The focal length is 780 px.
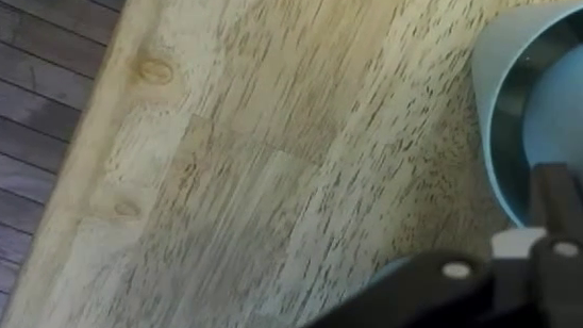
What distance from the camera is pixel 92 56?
131.2 cm

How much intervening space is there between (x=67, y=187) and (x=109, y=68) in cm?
6.1

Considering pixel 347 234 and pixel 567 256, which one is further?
pixel 347 234

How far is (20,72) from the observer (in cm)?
132.6

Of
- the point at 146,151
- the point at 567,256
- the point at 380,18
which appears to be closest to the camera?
the point at 567,256

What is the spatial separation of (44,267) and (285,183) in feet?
0.395

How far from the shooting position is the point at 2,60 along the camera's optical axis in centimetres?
132.0

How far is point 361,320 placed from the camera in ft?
0.358

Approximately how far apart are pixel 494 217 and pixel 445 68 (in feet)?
0.265

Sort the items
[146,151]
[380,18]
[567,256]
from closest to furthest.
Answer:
[567,256] → [380,18] → [146,151]

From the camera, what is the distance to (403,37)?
1.170 feet

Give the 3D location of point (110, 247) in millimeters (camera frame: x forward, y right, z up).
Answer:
(396, -84, -39)

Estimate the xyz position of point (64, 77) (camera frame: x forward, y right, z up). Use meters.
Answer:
(1.325, -0.352, 0.140)

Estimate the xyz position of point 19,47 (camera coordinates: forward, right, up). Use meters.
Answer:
(1.313, -0.415, 0.185)

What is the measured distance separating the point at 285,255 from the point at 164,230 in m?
0.058

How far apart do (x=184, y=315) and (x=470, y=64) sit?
0.613 ft

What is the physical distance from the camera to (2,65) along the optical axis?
4.339 ft

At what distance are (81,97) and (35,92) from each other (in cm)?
6.8

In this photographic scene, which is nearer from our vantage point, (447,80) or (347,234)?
(447,80)

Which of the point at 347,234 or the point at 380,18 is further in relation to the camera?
the point at 347,234

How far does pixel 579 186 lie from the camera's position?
0.153 metres

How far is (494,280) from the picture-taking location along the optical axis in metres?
0.123

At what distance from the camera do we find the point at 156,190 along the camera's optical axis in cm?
38.6
